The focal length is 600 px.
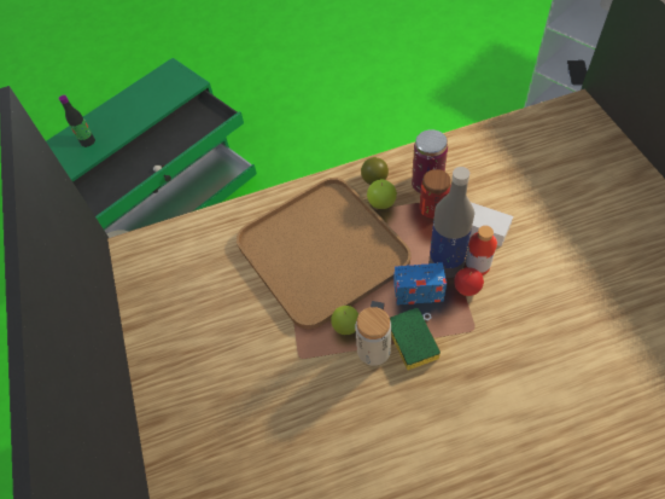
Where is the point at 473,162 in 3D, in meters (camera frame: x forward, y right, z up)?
(1.490, 0.347, 0.214)

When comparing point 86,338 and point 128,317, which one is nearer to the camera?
point 86,338

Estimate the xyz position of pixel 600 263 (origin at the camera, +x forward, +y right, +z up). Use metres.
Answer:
(1.308, 0.574, -0.031)

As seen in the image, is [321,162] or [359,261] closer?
[359,261]

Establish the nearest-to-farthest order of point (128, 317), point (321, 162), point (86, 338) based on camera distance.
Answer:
point (86, 338), point (128, 317), point (321, 162)

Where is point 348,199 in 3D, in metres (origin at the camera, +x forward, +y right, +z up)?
(1.446, 0.038, 0.119)

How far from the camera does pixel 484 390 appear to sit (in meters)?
1.168

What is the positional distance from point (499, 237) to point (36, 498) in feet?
3.313

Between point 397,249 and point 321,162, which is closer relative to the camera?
point 397,249

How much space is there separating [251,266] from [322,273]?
0.545ft

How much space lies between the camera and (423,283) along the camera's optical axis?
122.4 centimetres

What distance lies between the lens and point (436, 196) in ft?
4.359

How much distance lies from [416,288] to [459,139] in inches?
19.49

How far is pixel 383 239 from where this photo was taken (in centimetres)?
137.5

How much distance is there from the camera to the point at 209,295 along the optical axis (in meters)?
1.328

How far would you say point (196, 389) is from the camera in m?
1.206

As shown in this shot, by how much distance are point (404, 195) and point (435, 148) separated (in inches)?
6.37

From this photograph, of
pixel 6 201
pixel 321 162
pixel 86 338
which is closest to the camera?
pixel 6 201

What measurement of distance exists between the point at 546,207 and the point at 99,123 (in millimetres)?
1827

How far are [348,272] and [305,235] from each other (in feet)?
0.472

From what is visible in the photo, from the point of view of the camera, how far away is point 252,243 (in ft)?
4.573

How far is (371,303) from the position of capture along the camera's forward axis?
1.271 m

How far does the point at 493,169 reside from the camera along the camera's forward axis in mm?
1473
